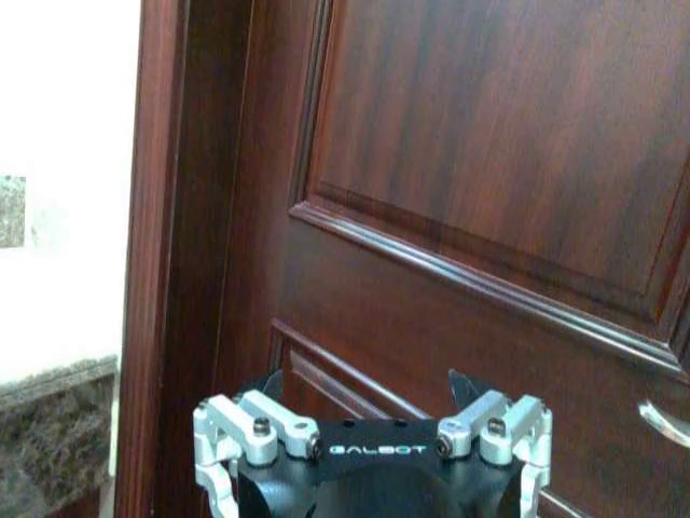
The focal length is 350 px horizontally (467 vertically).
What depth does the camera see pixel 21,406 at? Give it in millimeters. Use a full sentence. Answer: Pixel 21,406 is at a depth of 462 millimeters.
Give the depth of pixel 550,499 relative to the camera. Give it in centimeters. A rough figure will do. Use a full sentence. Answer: In camera coordinates, pixel 550,499 has a depth of 36 centimeters.
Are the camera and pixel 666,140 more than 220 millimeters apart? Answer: Yes.
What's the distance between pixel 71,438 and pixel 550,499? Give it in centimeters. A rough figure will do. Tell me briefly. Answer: Straight-line distance, pixel 71,438 to pixel 550,499: 65 centimeters.
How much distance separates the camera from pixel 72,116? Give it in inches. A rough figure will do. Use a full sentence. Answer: Pixel 72,116 lies at roughly 24 inches from the camera.
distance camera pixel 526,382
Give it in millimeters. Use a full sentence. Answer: Pixel 526,382 sits 361 millimeters from the camera.
